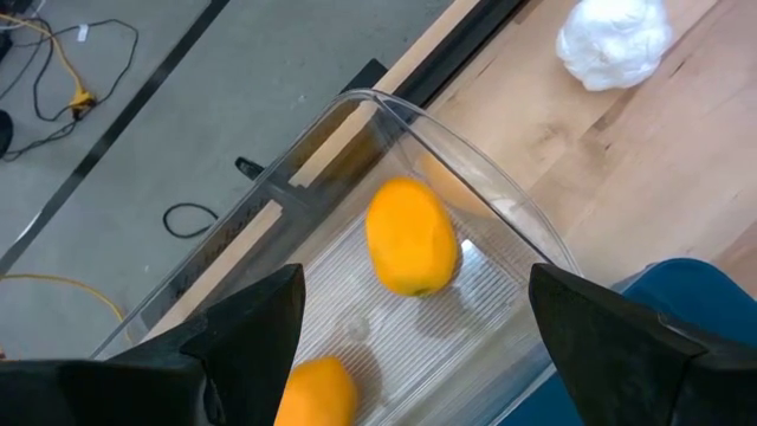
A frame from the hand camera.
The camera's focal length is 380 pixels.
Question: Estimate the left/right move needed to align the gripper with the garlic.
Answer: Maybe 12.2 cm to the right.

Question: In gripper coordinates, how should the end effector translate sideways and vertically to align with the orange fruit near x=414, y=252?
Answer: It's 0.8 cm to the right and 3.8 cm down in the gripper's frame.

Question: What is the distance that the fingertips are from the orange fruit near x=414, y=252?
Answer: 10.8 cm.

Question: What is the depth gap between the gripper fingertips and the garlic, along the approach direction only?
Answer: Looks like 14.2 cm.

